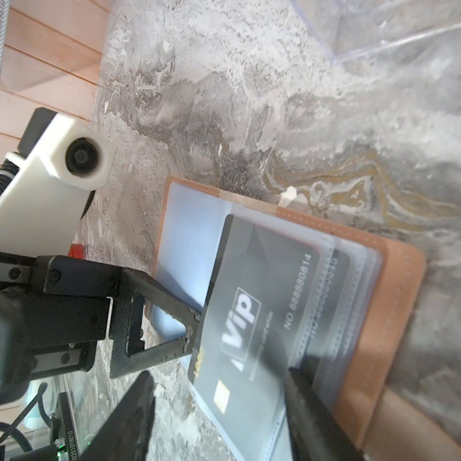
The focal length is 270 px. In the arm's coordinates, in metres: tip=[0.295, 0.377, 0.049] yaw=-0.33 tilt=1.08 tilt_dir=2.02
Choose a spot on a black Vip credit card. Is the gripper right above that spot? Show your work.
Black Vip credit card: pixel (264, 270)
Going straight down, the gripper lands at: (253, 375)
Error right in the picture ≈ 0.009 m
Error up in the picture ≈ 0.038 m
Picture right, in the arm's axes = (cos(yaw), sin(yaw)) = (cos(-0.33), sin(-0.33)) = (0.946, -0.324)
Picture up, in the arm's axes = (-sin(yaw), cos(yaw)) = (0.324, 0.946)
Move = error right · picture right + error up · picture up = 0.009 · (0.946, -0.324) + 0.038 · (0.324, 0.946) = (0.021, 0.033) m
Target = tip + move = (0.295, 0.377) + (0.021, 0.033) = (0.316, 0.410) m
Distance to move = √(0.021² + 0.033²) = 0.039 m
Lined up (within 0.02 m)? 0.039 ≥ 0.02, so no
